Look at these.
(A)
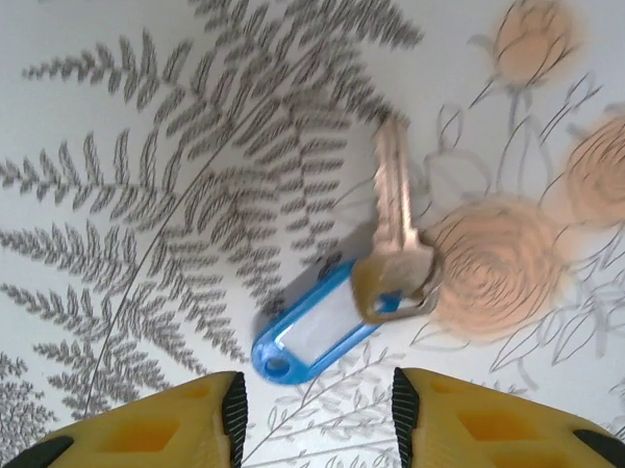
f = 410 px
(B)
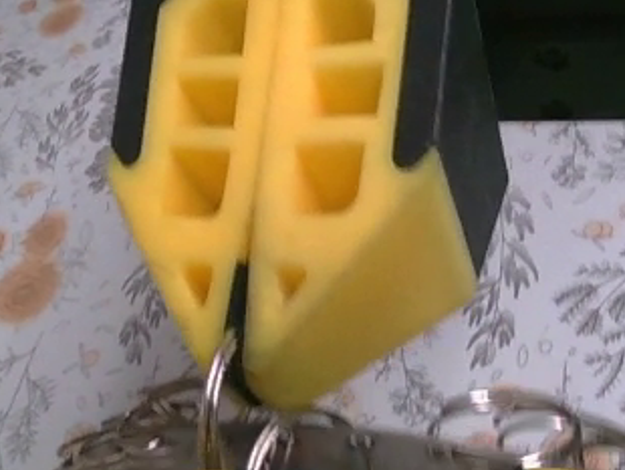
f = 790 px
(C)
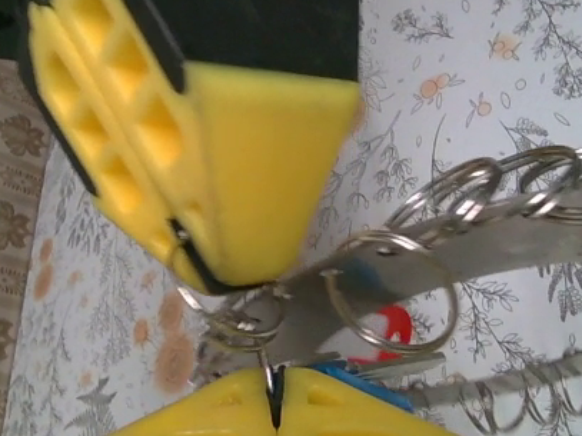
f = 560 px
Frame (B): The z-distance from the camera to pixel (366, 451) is 117 millimeters.
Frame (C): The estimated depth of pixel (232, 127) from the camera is 86 millimeters.
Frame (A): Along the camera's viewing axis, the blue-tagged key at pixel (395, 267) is 107 millimeters out.
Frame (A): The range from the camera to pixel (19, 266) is 119 millimeters.
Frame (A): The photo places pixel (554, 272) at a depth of 108 millimeters.
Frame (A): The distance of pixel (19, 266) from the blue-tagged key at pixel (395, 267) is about 109 millimeters.
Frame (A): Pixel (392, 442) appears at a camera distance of 127 millimeters.
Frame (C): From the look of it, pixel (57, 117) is 111 millimeters from the camera.
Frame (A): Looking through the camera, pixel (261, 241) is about 111 millimeters away.
